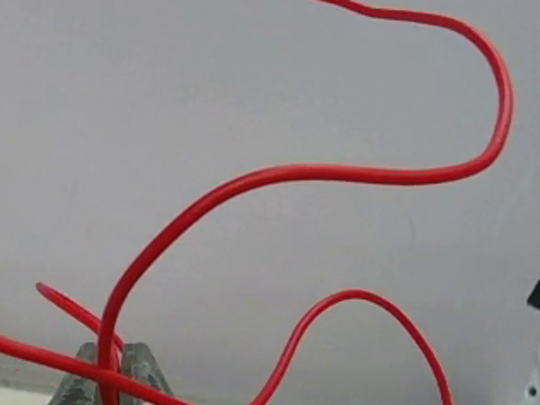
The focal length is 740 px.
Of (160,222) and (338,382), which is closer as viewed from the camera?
(160,222)

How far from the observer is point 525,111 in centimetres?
77.8

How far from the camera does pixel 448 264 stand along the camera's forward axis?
2.847 feet

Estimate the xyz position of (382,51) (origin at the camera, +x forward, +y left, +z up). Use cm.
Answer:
(76.9, -10.5, 14.6)

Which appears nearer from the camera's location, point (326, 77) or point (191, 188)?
point (326, 77)

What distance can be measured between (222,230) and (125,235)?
12.6 centimetres

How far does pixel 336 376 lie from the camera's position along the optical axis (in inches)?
38.05

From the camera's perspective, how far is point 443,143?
2.638 ft

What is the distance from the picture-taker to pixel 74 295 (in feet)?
3.189

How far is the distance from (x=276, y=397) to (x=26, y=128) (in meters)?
0.485

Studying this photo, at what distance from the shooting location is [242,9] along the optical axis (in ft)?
2.513

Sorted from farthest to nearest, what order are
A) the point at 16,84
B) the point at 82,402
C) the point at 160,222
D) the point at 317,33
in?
the point at 160,222 > the point at 16,84 > the point at 317,33 > the point at 82,402

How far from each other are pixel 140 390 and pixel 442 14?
691 millimetres

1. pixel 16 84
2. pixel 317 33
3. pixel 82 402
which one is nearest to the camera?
pixel 82 402

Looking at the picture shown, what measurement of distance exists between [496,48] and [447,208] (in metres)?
0.174

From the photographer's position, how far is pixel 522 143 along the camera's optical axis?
792mm

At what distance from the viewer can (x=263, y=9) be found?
0.764 meters

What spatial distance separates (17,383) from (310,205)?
0.511m

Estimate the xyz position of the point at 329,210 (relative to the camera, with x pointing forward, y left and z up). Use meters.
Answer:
(0.858, -0.063, -0.010)

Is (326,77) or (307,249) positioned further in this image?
(307,249)

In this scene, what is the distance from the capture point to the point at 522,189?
816 mm

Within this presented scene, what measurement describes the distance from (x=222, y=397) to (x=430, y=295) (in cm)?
31.8

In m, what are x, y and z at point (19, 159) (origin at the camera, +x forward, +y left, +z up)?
(0.885, 0.311, 0.056)
